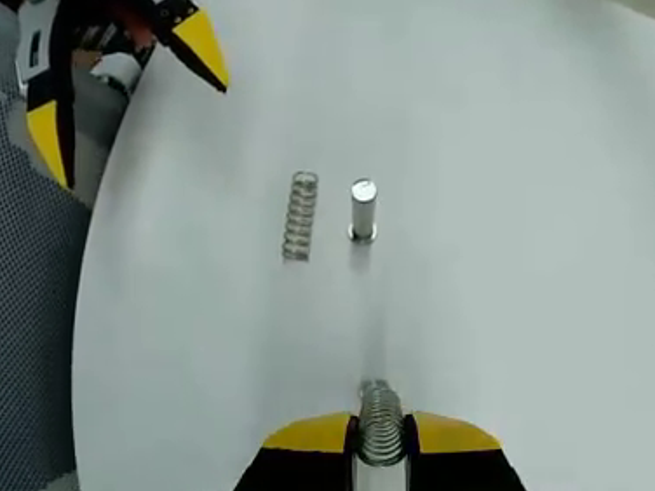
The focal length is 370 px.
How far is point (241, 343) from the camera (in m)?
0.197
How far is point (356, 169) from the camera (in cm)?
23.2
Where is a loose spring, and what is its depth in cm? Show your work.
Position in the image: (298, 213)
Edges: (294, 259), (306, 171)
Apparent span = sqrt((306 - 294)^2 + (259 - 171)^2) = 89 px
True span: about 5.4 cm
Depth = focal length * true span / apparent span = 370 * 5.4 / 89 = 22.4 cm
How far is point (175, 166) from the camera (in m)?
0.230
